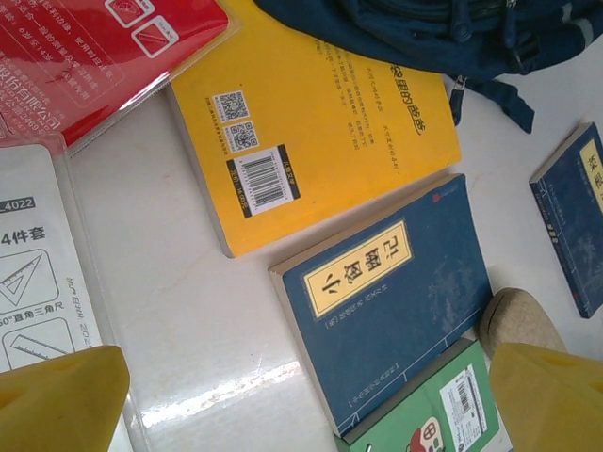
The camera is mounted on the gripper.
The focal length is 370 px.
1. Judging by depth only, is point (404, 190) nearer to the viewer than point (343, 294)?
No.
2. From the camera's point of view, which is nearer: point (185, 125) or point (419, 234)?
Point (185, 125).
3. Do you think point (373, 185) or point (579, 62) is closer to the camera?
Point (373, 185).
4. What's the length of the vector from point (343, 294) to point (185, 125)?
5.6 in.
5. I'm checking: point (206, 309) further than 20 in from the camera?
No.
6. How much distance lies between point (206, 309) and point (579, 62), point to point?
19.4 in.
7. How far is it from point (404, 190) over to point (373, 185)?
1.6 in.
